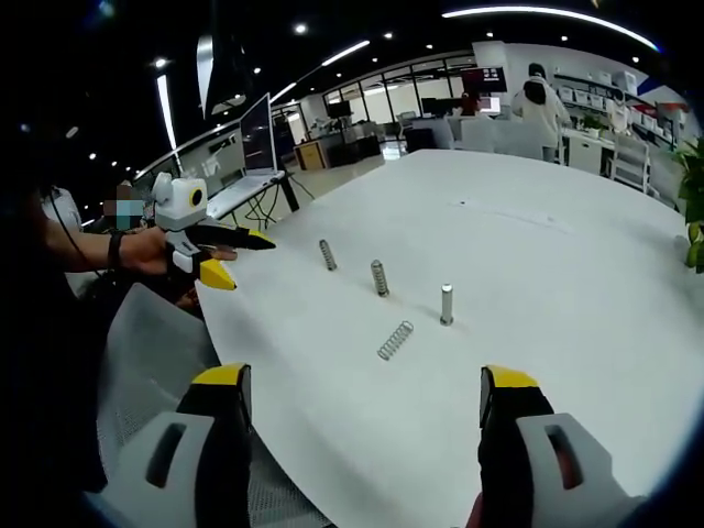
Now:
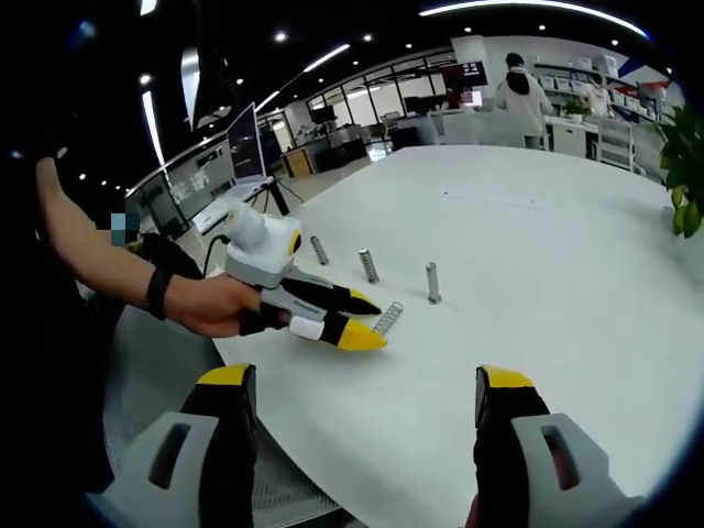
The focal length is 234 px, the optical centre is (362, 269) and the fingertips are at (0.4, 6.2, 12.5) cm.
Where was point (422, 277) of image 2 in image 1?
[436, 296]
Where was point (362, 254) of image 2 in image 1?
[374, 267]
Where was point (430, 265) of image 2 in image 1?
[447, 288]
